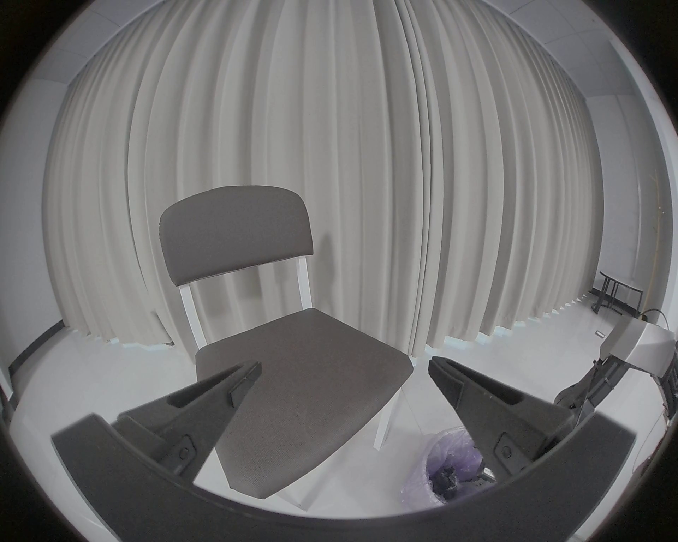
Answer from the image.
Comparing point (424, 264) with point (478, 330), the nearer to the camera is point (424, 264).
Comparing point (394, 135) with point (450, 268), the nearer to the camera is point (394, 135).
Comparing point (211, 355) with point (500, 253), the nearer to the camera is point (211, 355).
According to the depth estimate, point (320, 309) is 833 millimetres from the camera.
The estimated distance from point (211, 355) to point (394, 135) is 959 millimetres.
